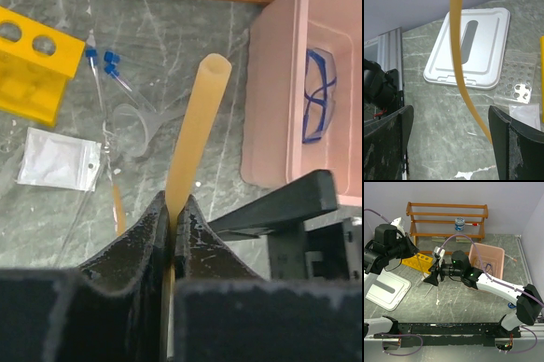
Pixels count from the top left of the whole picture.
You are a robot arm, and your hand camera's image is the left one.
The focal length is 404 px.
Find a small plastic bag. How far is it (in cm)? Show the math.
Position in the image: (60, 160)
Edges: (55, 187), (66, 137)
Apparent size = sqrt((66 - 55)**2 + (187 - 137)**2) = 51 px
Actual size ~ 5.8 cm
Depth = focal length * actual size / apparent size = 404 * 5.8 / 51 = 45.9 cm
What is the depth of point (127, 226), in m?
0.494
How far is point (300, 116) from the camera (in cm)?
44.7
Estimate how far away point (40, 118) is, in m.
0.445
